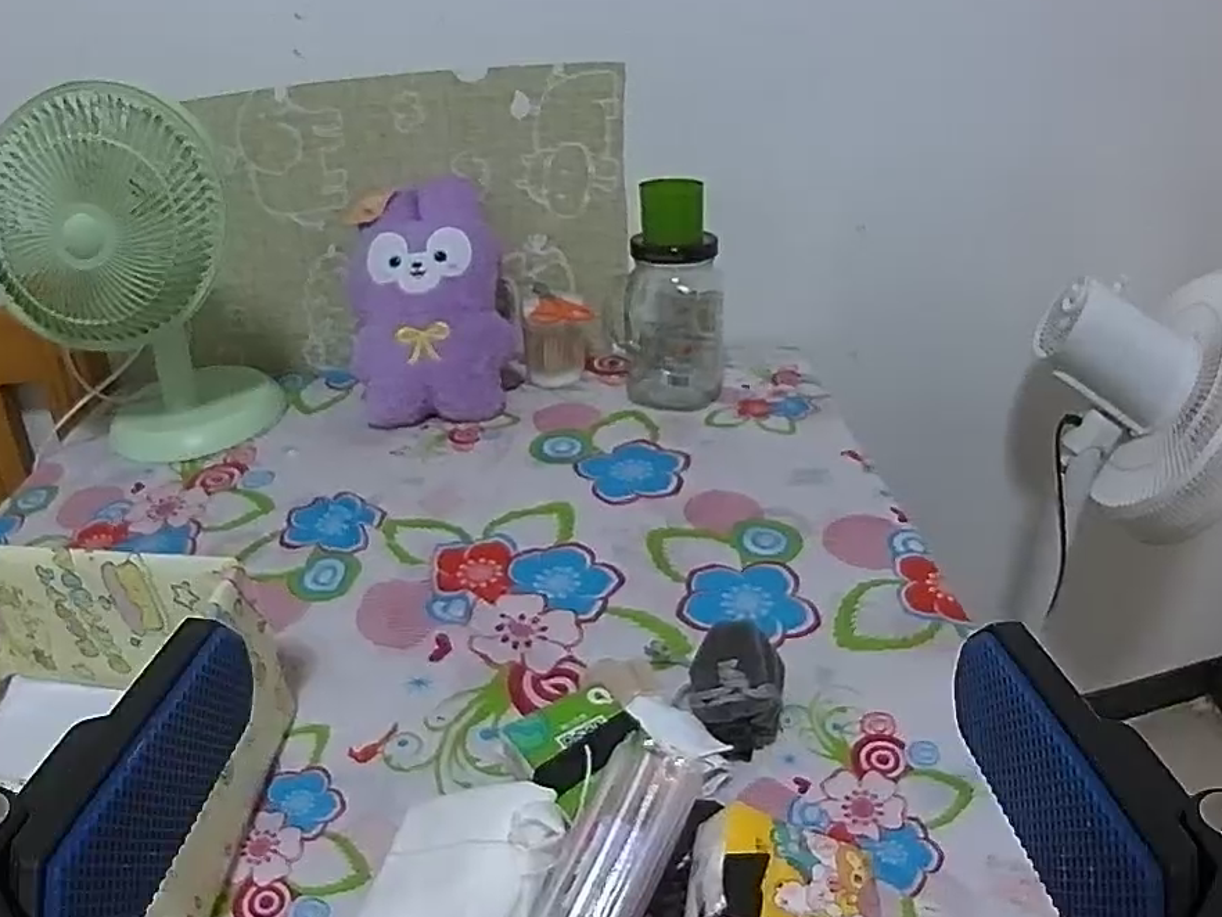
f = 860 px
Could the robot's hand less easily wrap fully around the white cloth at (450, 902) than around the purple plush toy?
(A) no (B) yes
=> A
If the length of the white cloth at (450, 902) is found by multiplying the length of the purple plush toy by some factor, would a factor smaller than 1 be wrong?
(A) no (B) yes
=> A
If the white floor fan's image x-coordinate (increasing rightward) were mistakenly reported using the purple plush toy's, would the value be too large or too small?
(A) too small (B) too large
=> A
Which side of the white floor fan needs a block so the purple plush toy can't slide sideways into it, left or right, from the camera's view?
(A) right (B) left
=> B
